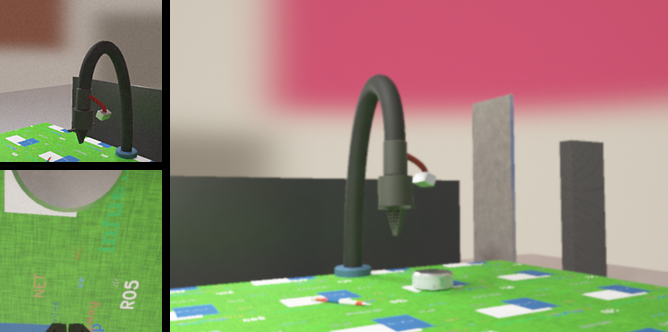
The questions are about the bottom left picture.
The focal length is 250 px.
Question: Which has more distance from the camera: the surface at [132, 180] or the surface at [122, 299]?
Answer: surface at [122, 299]

Question: Which has more distance from the camera: the surface at [149, 242] or the surface at [45, 203]?
Answer: surface at [149, 242]

Question: The surface at [54, 279] closer than 350 millimeters to the lens?
Answer: Yes

